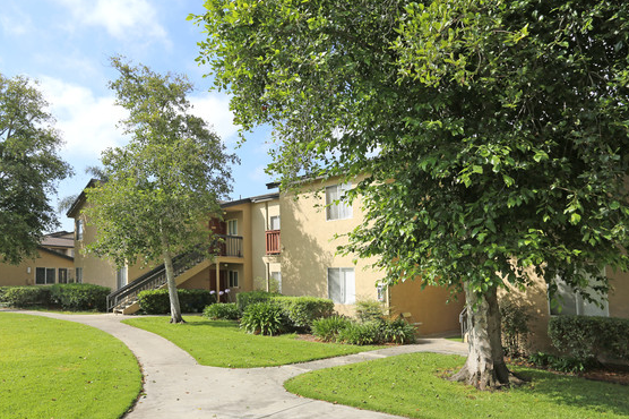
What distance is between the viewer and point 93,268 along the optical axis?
29.7 meters

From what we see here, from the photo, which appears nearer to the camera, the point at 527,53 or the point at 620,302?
the point at 527,53

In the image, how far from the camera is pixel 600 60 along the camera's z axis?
21.2 feet

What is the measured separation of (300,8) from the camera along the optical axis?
7225mm

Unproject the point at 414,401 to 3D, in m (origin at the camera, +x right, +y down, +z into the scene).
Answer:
(1.62, 3.09, 7.11)

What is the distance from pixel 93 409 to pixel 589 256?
7747mm

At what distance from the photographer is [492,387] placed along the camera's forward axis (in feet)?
25.8

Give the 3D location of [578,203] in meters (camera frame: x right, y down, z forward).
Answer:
(3.27, -0.08, 5.45)

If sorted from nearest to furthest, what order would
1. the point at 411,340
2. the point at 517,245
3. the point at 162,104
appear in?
the point at 517,245
the point at 411,340
the point at 162,104

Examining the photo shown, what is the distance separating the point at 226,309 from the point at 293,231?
457 centimetres

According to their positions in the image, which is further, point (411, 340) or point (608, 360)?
point (411, 340)

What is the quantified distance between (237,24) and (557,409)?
7713mm

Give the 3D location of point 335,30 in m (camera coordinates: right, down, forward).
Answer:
(0.33, -2.74, 6.97)

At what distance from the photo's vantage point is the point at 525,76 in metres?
5.97

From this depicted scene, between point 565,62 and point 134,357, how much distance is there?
1085 centimetres

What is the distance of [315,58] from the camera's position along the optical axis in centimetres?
660

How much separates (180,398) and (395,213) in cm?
474

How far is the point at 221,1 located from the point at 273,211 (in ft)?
52.8

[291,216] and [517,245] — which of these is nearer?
[517,245]

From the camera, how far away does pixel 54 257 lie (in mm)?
37153

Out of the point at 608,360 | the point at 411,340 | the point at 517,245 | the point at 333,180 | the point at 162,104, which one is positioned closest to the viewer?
the point at 517,245

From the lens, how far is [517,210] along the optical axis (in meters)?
6.70

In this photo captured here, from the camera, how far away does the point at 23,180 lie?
1092 inches
